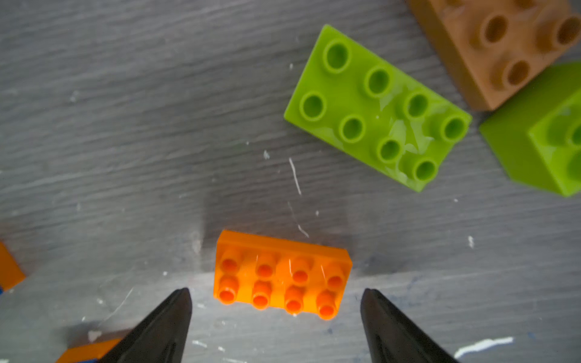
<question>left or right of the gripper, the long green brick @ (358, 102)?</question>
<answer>right</answer>
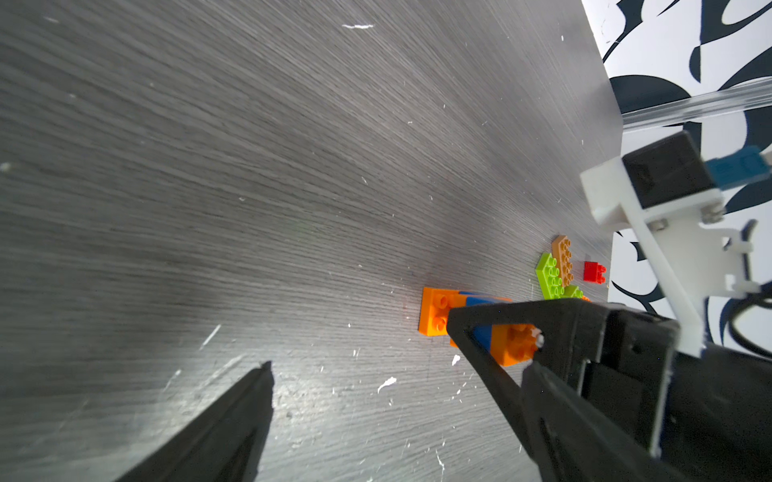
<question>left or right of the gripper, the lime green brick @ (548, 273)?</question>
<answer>right</answer>
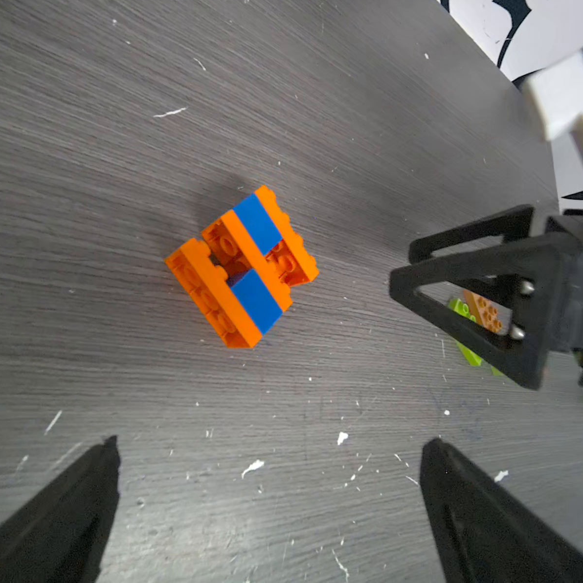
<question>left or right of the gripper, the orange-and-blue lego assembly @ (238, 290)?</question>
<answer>left</answer>
